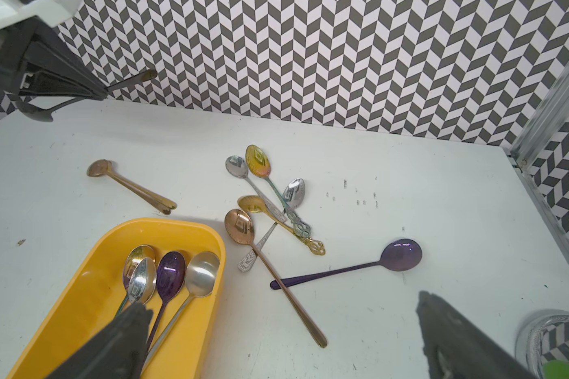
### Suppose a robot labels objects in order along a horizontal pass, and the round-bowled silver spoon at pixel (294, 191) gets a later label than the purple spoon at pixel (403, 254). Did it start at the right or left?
right

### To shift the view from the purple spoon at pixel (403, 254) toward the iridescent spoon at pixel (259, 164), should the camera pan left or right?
left

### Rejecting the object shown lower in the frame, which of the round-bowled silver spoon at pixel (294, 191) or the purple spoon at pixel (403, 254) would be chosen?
the round-bowled silver spoon

